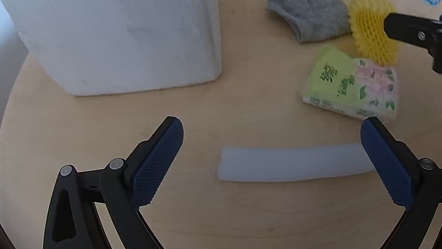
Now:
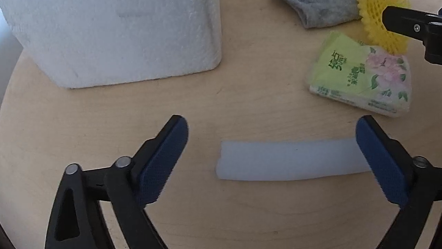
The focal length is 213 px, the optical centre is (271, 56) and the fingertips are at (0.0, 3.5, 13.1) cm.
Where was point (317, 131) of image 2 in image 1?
[309, 138]
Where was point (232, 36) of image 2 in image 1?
[232, 49]
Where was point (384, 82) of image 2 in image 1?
[372, 92]
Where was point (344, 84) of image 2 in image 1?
[334, 95]
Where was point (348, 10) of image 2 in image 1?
[341, 24]
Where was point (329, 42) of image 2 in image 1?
[321, 55]
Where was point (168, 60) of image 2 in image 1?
[172, 72]
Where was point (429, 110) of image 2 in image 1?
[417, 117]
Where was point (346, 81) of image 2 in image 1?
[336, 92]
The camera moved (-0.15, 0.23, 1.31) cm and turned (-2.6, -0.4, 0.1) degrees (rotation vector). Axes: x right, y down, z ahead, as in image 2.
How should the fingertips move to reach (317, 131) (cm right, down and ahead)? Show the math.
In image 1: (309, 138)
Lens distortion: small
Without the rotation = (309, 138) rotated by (2.6, 0.4, -0.1) degrees = (310, 127)
Shift in x = 310 − 317 = -7 px, too small to triangulate
Estimated depth ≈ 12.7 cm
Right of the camera ≈ 2.9 cm
Down from the camera ≈ 4.7 cm
From the fingertips = (right, down, depth) − fingertips = (2.9, 4.7, 12.7) − (0.0, 3.5, 13.1) = (2.9, 1.2, -0.4) cm
Between the fingers? maybe
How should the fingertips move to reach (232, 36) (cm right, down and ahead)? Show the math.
In image 1: (232, 49)
Lens distortion: small
Without the rotation = (232, 49) rotated by (2.6, 0.4, -0.1) degrees = (233, 39)
Shift in y = 39 − 36 = 3 px, too small to triangulate
Estimated depth ≈ 17.6 cm
Right of the camera = (x − centre x) × depth / focal length = (232 − 271) × 17.6 / 213 = -3.2 cm
Down from the camera = (y − centre y) × depth / focal length = (36 − 56) × 17.6 / 213 = -1.7 cm
From the fingertips = (right, down, depth) − fingertips = (-3.2, -1.7, 17.6) − (0.0, 3.5, 13.1) = (-3.2, -5.2, 4.5) cm
Between the fingers? no
